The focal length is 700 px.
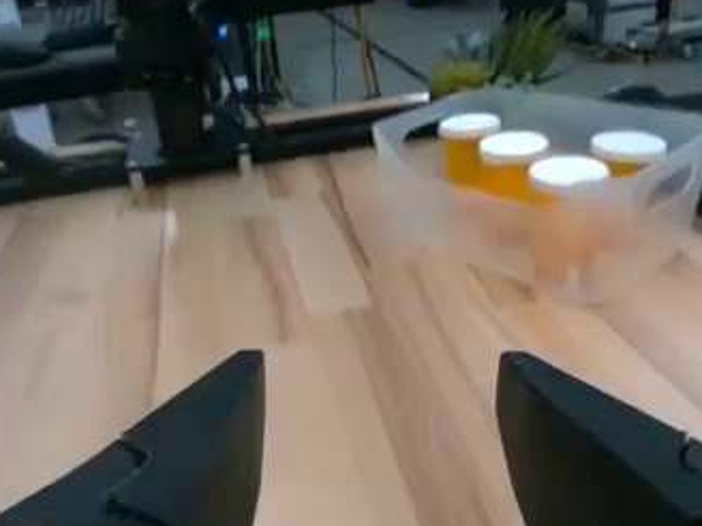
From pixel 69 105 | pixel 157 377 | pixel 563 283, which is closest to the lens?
pixel 157 377

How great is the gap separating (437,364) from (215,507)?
0.311 m

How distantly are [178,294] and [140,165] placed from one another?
232 mm

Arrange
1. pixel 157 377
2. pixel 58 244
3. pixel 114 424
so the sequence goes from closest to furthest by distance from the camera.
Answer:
pixel 114 424 → pixel 157 377 → pixel 58 244

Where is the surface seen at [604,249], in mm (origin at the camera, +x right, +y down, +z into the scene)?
(147, -8, 409)

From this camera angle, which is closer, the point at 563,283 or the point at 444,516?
the point at 444,516

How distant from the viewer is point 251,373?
0.315 ft

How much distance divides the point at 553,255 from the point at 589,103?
0.149 metres

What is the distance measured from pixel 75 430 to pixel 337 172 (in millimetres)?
378

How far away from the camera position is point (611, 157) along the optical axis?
0.449 m

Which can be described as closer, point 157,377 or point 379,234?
point 157,377

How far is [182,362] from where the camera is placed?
1.308 ft

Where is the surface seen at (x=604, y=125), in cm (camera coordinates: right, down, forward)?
(18.0, -9.8, 50.0)

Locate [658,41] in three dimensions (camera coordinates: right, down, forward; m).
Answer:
(2.018, -1.459, 4.614)

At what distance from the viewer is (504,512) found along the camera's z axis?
28.3cm

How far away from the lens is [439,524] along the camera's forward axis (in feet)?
0.920

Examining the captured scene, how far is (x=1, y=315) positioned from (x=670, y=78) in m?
4.384

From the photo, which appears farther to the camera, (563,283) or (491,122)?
(491,122)

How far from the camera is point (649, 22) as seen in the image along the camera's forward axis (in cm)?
455.0

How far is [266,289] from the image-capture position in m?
0.466

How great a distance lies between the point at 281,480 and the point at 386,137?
0.280 meters

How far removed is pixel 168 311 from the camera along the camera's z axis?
1.489ft

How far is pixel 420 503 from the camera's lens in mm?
291
